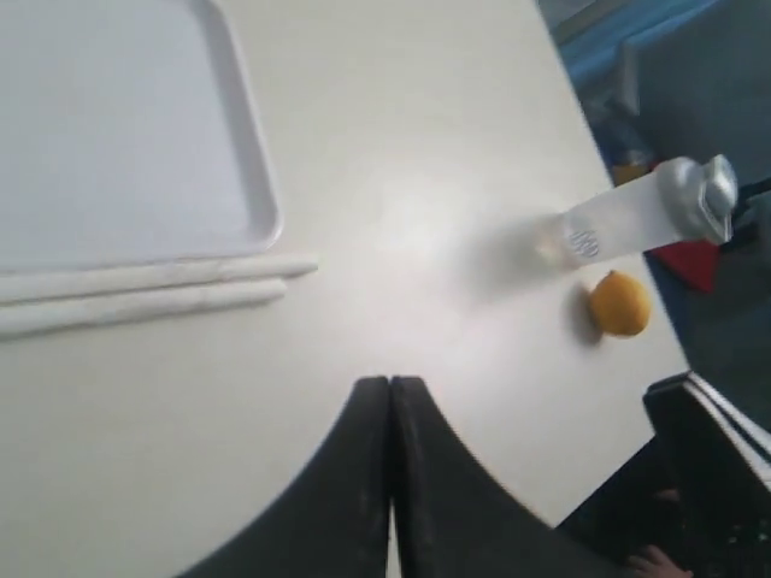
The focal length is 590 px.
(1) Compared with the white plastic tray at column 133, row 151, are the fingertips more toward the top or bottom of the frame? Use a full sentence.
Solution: The fingertips are nearer the bottom of the frame than the white plastic tray at column 133, row 151.
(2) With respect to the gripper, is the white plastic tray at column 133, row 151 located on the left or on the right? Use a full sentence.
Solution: The lateral correction needed for the white plastic tray at column 133, row 151 is to the left.
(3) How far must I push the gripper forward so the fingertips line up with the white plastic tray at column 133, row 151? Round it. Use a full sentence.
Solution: The approach depth from the fingertips to the white plastic tray at column 133, row 151 is about 23 cm.
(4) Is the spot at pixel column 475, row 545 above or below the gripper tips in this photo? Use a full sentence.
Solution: In the photo, the spot at pixel column 475, row 545 is below the gripper tips.
